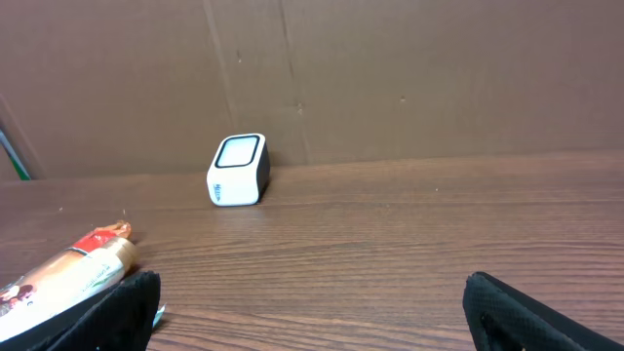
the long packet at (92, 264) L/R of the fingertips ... Left.
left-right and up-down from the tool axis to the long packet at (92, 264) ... Left: 258 millimetres, down: 180 millimetres.
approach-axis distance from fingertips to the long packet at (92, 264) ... 219 millimetres.
